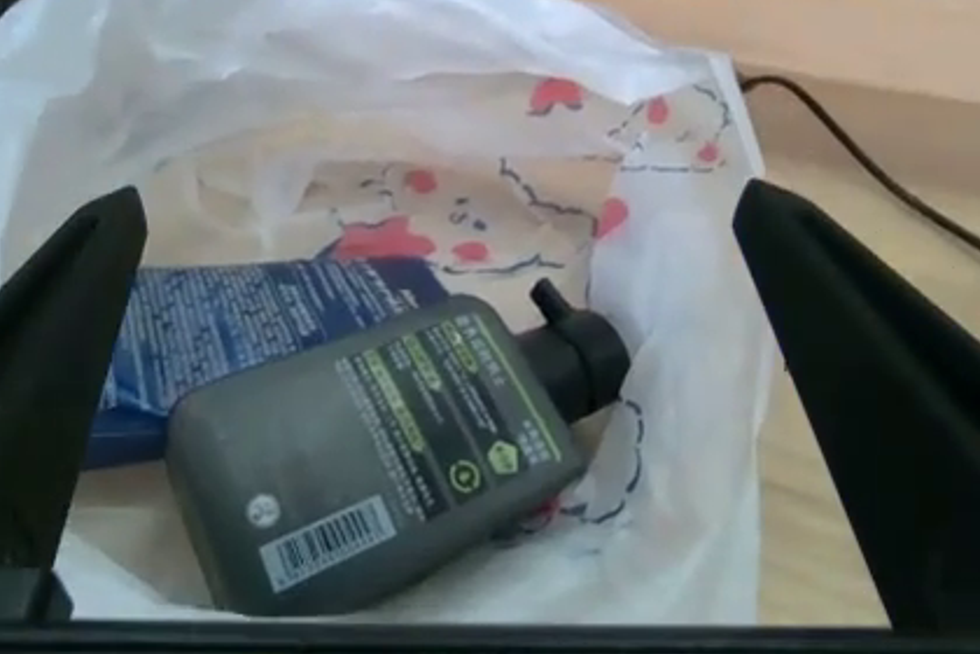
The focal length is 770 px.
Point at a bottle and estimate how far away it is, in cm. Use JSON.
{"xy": [374, 449], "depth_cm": 19.5}
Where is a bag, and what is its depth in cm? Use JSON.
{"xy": [348, 103], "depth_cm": 36.6}
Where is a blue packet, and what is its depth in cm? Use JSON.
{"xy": [218, 321], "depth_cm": 25.0}
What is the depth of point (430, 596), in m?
0.188
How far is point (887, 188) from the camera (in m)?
0.403
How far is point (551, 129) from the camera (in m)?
0.375
